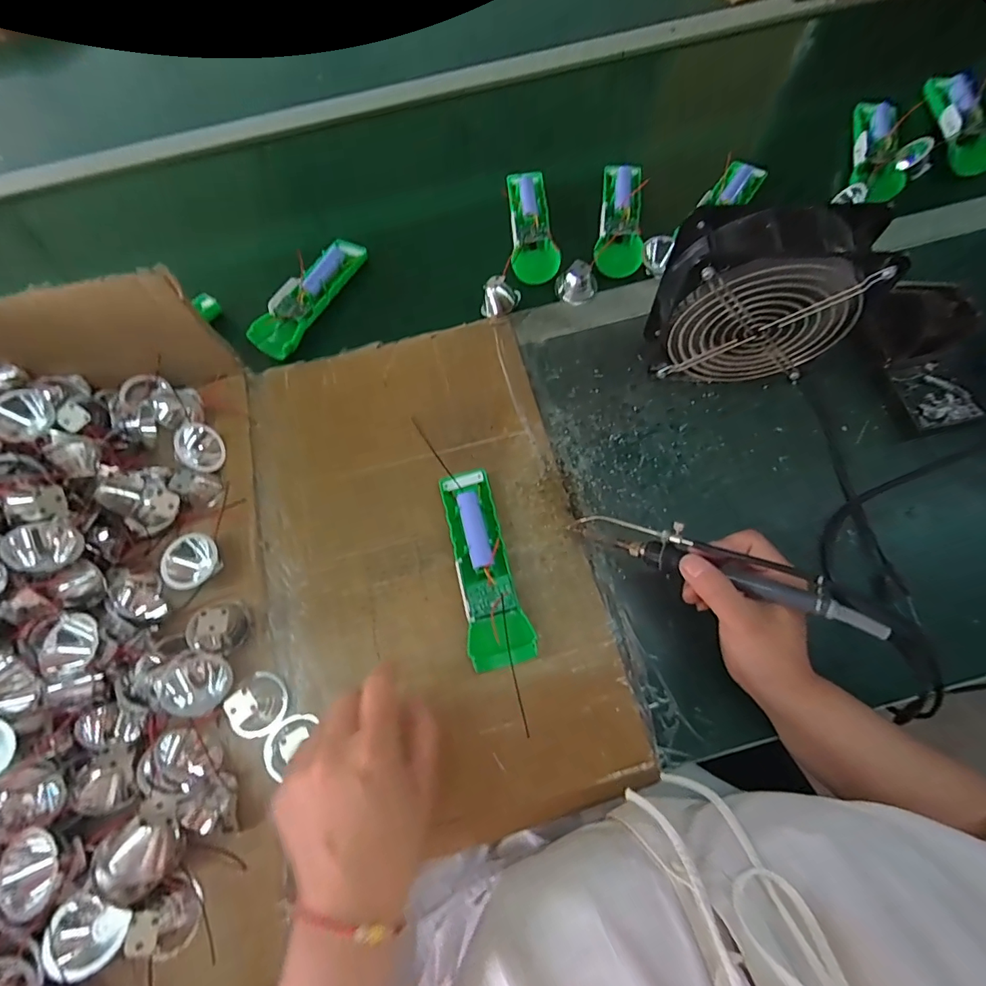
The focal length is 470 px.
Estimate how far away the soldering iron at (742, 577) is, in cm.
32.8
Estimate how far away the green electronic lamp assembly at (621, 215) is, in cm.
49.7
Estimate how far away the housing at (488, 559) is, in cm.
38.3
